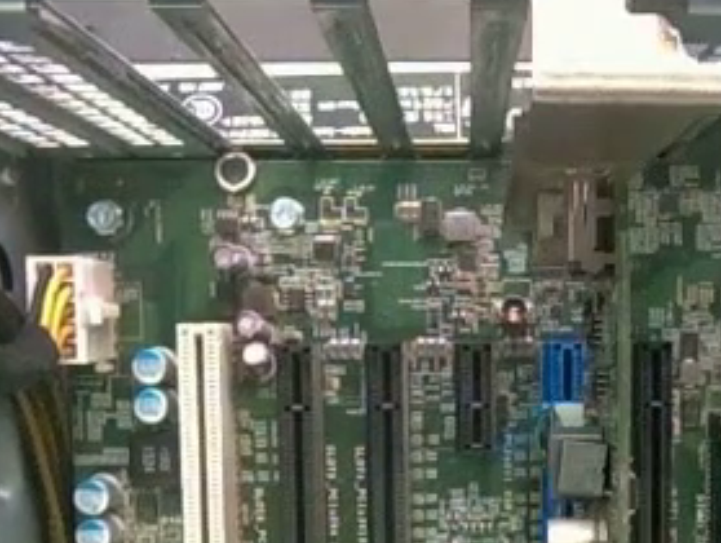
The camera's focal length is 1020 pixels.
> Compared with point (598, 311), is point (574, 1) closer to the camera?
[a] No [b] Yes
b
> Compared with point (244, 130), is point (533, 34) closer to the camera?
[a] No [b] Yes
b
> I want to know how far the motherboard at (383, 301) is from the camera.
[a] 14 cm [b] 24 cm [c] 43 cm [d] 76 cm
b
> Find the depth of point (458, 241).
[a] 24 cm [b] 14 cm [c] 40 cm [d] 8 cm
a
